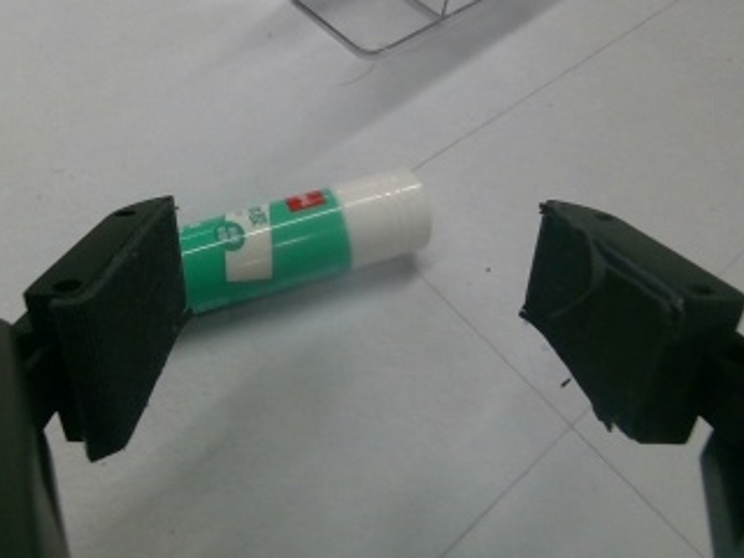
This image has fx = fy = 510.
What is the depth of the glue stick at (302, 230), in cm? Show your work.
Real size ≈ 2.5 cm
Endpoints: (292, 195), (316, 280)
Size in pixels = √((316 − 292)² + (280 − 195)²) = 88 px
Depth = focal length × real size ÷ size in pixels = 510 × 2.5 ÷ 88 = 14.5 cm
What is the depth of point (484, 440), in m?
0.132
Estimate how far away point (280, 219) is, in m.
0.136
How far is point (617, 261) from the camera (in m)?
0.082
